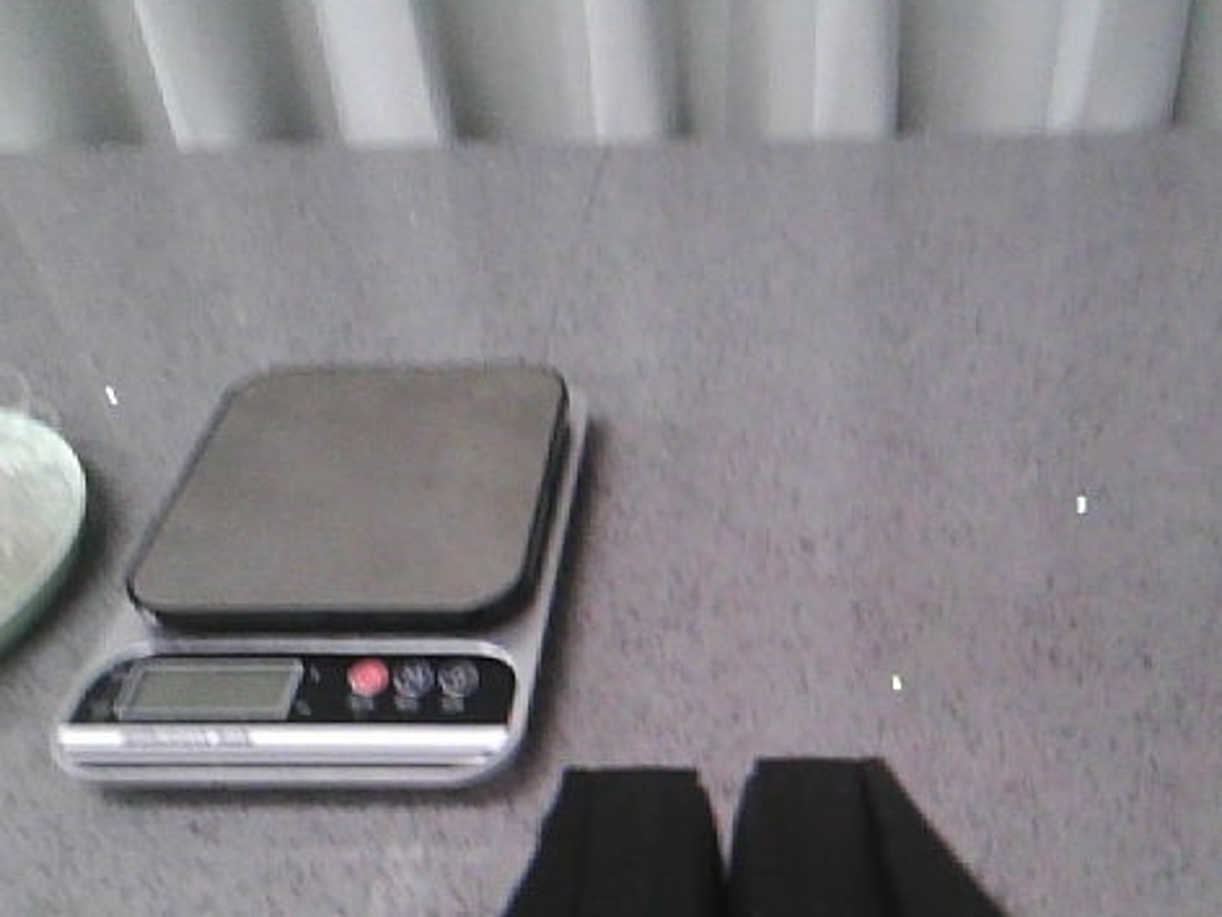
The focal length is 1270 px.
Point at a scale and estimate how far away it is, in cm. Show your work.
Pixel: (332, 622)
Opposite edges: (130, 576), (557, 576)
Span in the image = 557 - 130 = 427 px
Real span: about 14.2 cm
Depth = focal length * real span / span in the image = 1270 * 14.2 / 427 = 42.2 cm
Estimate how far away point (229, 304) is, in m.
0.636
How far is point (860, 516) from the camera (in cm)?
49.1
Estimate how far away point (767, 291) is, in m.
0.621
